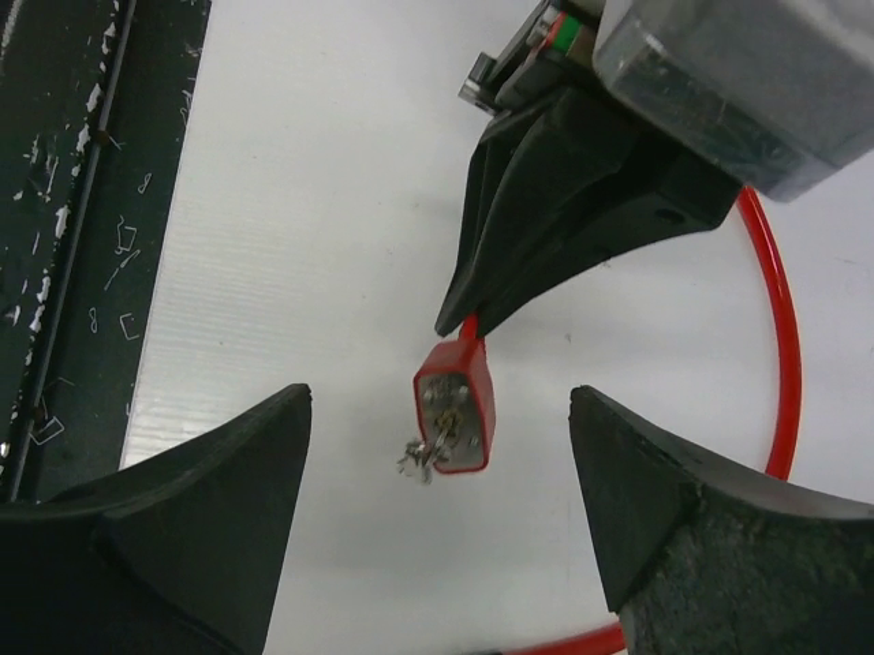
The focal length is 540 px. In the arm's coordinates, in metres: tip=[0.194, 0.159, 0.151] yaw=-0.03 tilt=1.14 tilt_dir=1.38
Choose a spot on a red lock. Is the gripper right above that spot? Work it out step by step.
Red lock: at (454, 389)
Where the gripper would land: (352, 430)
Error right in the image ≈ 0.018 m
Error up in the image ≈ 0.009 m
Image right, in the arm's axes = (cos(yaw), sin(yaw)) = (cos(-0.03), sin(-0.03)) = (1.000, -0.030)
Image up, in the arm's axes = (-sin(yaw), cos(yaw)) = (0.030, 1.000)
Move = error right × image right + error up × image up = 0.018 × (1.000, -0.030) + 0.009 × (0.030, 1.000) = (0.018, 0.008) m
Target = tip + move = (0.194, 0.159) + (0.018, 0.008) = (0.212, 0.167) m
Length of the move = √(0.018² + 0.008²) = 0.01970 m
Lined up (within 0.02 m)? 0.01970 < 0.02, so yes
